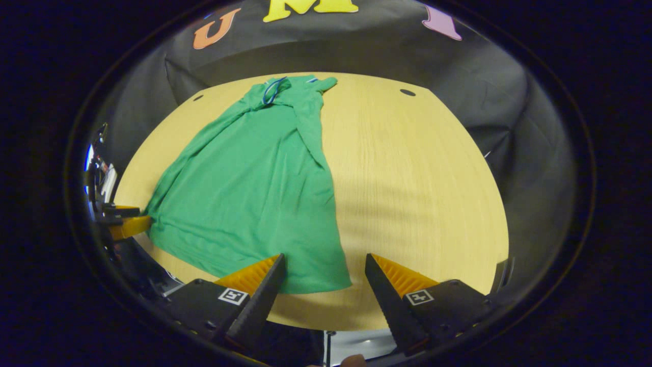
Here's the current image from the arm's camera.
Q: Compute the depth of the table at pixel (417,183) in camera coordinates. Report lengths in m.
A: 0.215 m
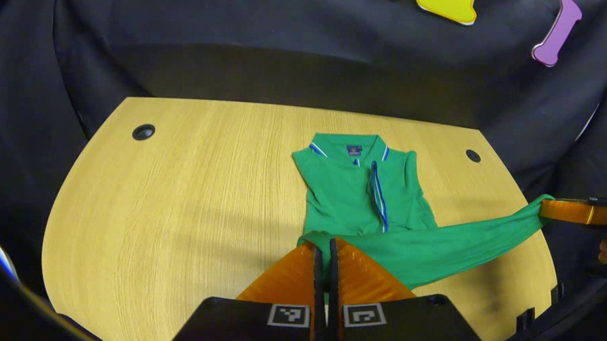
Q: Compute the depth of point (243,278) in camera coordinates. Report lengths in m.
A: 0.254 m
